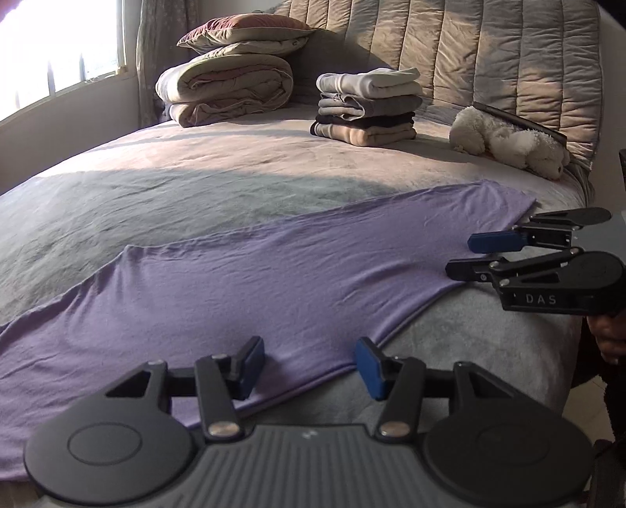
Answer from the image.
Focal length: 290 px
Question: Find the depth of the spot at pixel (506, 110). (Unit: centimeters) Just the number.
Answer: 58.2

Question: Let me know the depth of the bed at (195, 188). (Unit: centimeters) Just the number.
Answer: 38.6

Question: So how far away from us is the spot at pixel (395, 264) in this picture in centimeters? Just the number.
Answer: 22.2

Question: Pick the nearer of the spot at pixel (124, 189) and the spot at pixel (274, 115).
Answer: spot at pixel (124, 189)

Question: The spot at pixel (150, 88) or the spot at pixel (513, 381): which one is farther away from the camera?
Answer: spot at pixel (150, 88)

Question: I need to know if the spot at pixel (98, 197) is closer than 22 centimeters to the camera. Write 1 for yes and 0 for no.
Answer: 0

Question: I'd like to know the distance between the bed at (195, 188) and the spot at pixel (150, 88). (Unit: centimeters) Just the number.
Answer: 213.0

